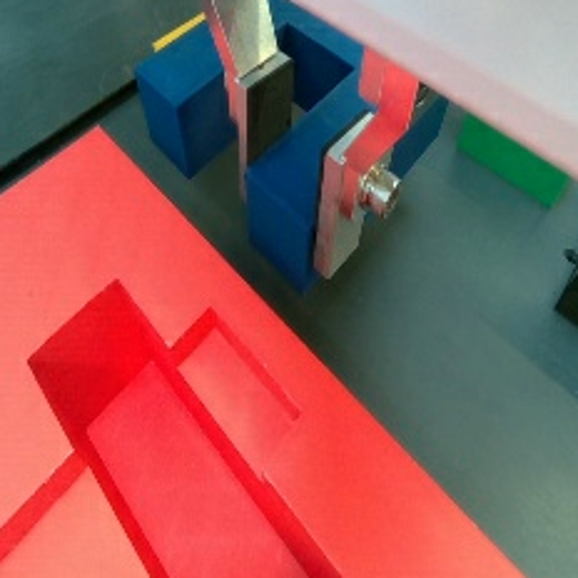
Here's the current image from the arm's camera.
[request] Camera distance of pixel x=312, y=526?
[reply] 9.9 centimeters.
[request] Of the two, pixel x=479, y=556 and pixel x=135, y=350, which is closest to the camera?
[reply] Pixel x=479, y=556.
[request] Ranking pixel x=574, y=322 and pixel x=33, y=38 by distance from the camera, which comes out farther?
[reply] Pixel x=33, y=38.
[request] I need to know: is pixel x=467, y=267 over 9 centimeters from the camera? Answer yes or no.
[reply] Yes.
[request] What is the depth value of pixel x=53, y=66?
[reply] 24.4 centimeters.
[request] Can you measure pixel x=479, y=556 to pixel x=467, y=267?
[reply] 13.1 centimeters.
